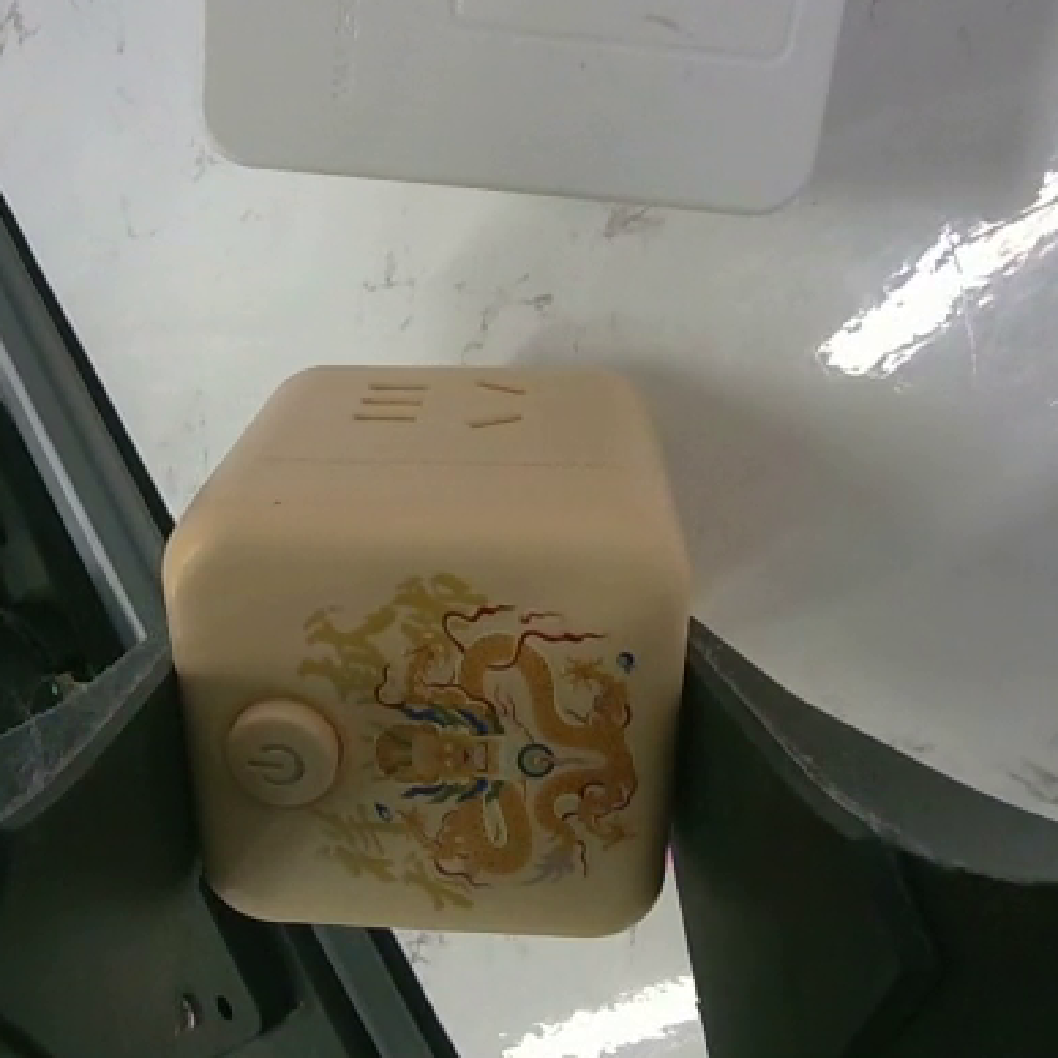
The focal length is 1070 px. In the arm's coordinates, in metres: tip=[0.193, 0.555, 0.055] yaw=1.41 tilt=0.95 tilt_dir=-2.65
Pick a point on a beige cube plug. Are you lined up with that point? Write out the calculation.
Beige cube plug: at (429, 573)
Going straight down, the gripper lands at: (595, 580)
Error right in the picture ≈ 0.024 m (measured in the arm's xy plane; from this camera angle, the point appears left of the landing spot)
Error up in the picture ≈ 0.018 m
Picture right, in the arm's axes = (cos(yaw), sin(yaw)) = (cos(1.41), sin(1.41)) = (0.160, 0.987)
Picture up, in the arm's axes = (-sin(yaw), cos(yaw)) = (-0.987, 0.160)
Move = error right × picture right + error up × picture up = 0.024 × (0.160, 0.987) + 0.018 × (-0.987, 0.160) = (-0.014, 0.027) m
Goal = tip + move = (0.193, 0.555) + (-0.014, 0.027) = (0.179, 0.582) m
Distance to move = √((-0.014)² + 0.027²) = 0.030 m
Lined up (within 0.02 m)? 0.030 ≥ 0.02, so no
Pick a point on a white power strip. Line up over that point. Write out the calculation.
White power strip: at (598, 14)
Going straight down, the gripper lands at: (595, 580)
Error right in the picture ≈ 0.039 m
Error up in the picture ≈ 0.071 m
Picture right, in the arm's axes = (cos(yaw), sin(yaw)) = (cos(1.41), sin(1.41)) = (0.160, 0.987)
Picture up, in the arm's axes = (-sin(yaw), cos(yaw)) = (-0.987, 0.160)
Move = error right × picture right + error up × picture up = 0.039 × (0.160, 0.987) + 0.071 × (-0.987, 0.160) = (-0.064, 0.050) m
Goal = tip + move = (0.193, 0.555) + (-0.064, 0.050) = (0.129, 0.605) m
Distance to move = √((-0.064)² + 0.050²) = 0.081 m
Already lined up (within 0.02 m)? 0.081 ≥ 0.02, so no
